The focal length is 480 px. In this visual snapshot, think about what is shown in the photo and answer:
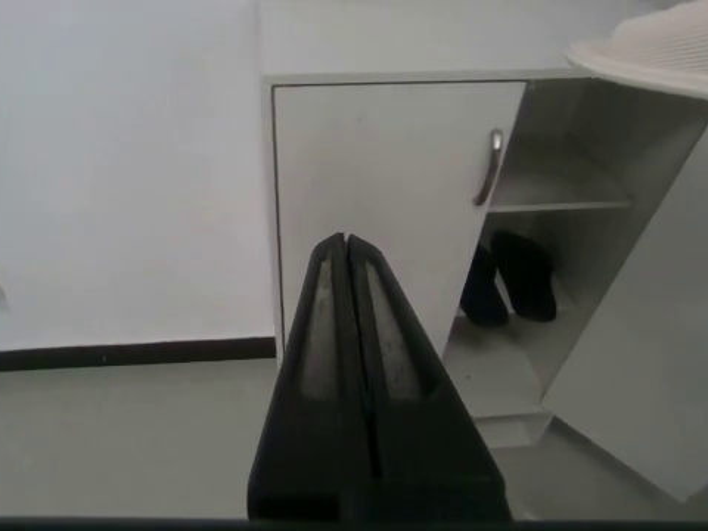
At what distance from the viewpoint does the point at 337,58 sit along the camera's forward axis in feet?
1.436

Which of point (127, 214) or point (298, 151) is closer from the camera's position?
point (298, 151)

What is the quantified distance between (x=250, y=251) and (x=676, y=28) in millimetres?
685

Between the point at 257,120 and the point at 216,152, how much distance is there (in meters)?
0.090

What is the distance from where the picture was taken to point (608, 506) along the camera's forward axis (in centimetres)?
92.2

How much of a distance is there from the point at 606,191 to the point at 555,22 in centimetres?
23.8

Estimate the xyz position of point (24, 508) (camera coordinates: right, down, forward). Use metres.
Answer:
(-0.573, 0.422, 0.776)

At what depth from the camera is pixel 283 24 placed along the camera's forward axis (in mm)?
518

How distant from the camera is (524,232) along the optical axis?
3.041 ft

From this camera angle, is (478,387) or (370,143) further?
(478,387)

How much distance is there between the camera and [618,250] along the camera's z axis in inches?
27.52

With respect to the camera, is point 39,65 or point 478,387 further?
point 478,387

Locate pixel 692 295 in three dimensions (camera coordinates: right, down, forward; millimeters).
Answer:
(412, 37, 632)

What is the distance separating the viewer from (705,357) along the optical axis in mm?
653

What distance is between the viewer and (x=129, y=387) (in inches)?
38.09

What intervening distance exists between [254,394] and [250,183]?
0.457m

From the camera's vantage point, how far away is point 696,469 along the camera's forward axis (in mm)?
729

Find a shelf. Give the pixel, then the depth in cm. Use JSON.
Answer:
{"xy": [559, 204], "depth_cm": 64.0}
